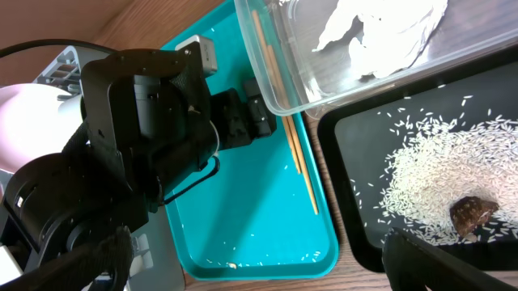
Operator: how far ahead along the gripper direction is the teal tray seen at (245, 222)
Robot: Roughly 0.254 meters.
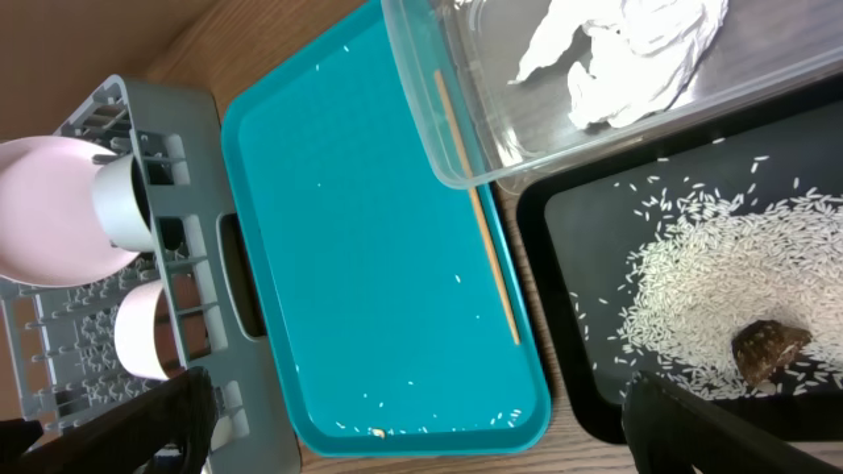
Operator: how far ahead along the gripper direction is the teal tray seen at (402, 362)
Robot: Roughly 0.253 meters.
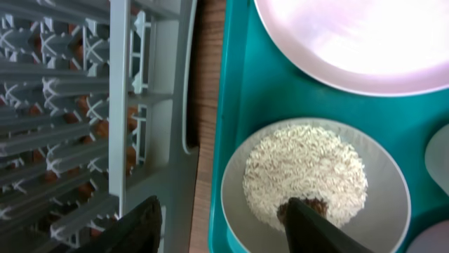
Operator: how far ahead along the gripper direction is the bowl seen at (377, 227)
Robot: Roughly 0.042 meters.
